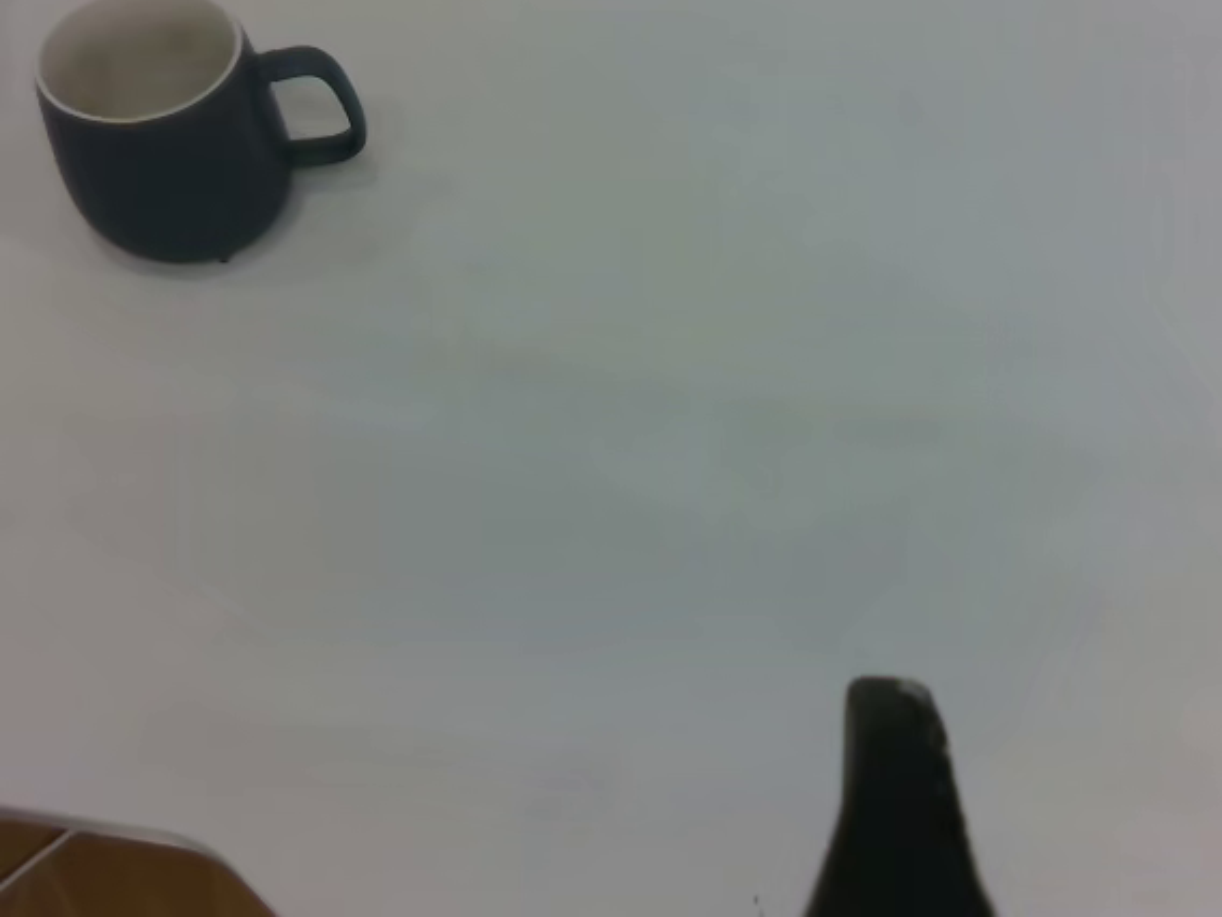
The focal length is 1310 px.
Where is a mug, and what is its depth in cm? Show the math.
Position in the image: (175, 151)
Endpoints: (76, 201), (252, 49)
Span in the image = √((252 − 76)² + (201 − 49)²) = 233 px
Real span ≈ 9.7 cm
Depth = focal length × real span / span in the image = 1310 × 9.7 / 233 = 54.5 cm
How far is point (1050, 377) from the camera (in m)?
0.551
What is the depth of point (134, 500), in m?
0.506
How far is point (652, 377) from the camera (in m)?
0.544
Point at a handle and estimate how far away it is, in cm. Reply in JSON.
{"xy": [304, 61], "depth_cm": 53.8}
